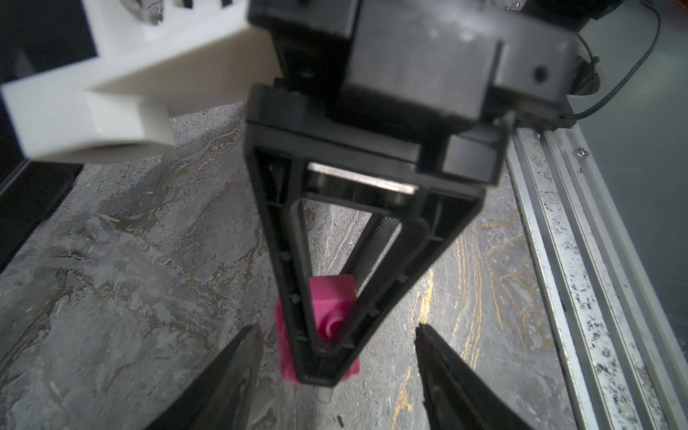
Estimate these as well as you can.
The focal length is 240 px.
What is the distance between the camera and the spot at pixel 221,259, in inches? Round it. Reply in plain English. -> Along the camera's viewing axis, the spot at pixel 221,259 is 7 inches out.
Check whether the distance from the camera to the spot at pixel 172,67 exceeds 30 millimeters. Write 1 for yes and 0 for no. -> 1
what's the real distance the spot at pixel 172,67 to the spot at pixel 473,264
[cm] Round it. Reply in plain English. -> The straight-line distance between the spot at pixel 172,67 and the spot at pixel 473,264 is 22 centimeters.
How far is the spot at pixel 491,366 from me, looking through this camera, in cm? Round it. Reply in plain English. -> The camera sees the spot at pixel 491,366 at a depth of 17 centimeters.
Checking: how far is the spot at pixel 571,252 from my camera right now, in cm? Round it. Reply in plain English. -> The distance from the camera to the spot at pixel 571,252 is 20 centimeters.
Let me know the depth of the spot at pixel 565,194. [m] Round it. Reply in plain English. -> The z-distance from the camera to the spot at pixel 565,194 is 0.23 meters.
